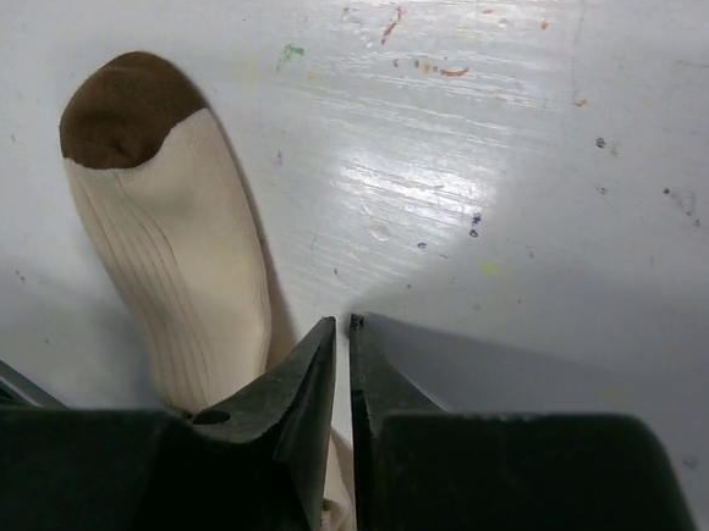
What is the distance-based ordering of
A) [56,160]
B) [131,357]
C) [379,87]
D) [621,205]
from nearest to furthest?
[621,205] < [379,87] < [56,160] < [131,357]

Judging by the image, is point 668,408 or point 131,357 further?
point 131,357

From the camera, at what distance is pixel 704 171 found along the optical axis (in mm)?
92

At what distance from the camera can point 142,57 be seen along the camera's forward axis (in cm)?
16.0

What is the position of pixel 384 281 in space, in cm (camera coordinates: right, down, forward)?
(0.9, 0.5, 14.0)

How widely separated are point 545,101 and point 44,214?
23.1cm

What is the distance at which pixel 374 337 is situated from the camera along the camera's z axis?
5.60 inches

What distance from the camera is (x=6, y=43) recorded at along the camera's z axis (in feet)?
0.662

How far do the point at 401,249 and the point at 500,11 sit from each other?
0.062 metres

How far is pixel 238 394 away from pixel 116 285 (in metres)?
0.135

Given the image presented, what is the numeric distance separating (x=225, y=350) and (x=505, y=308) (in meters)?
0.106

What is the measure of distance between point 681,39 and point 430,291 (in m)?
0.077

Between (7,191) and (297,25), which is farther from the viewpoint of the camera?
(7,191)

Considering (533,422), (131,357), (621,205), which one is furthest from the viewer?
(131,357)

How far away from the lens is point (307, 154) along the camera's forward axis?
0.460ft

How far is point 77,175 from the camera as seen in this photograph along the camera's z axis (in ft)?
0.579

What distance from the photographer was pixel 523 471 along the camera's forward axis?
0.031 meters

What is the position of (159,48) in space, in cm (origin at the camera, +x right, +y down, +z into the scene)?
(-6.4, -7.1, 15.7)

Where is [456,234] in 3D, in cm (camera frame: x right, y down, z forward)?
(2.6, -0.8, 12.4)

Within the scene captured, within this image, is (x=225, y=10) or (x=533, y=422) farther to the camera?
(x=225, y=10)

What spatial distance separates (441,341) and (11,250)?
0.252 meters

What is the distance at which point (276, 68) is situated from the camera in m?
0.136

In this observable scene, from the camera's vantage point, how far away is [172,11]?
14.9cm
